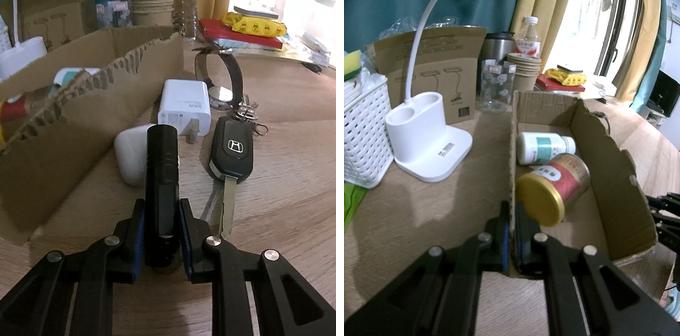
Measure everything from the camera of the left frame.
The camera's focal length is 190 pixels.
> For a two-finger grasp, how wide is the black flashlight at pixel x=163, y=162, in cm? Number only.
2.0
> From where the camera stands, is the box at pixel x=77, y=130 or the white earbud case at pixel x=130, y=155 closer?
box
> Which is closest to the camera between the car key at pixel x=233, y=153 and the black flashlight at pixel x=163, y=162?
black flashlight
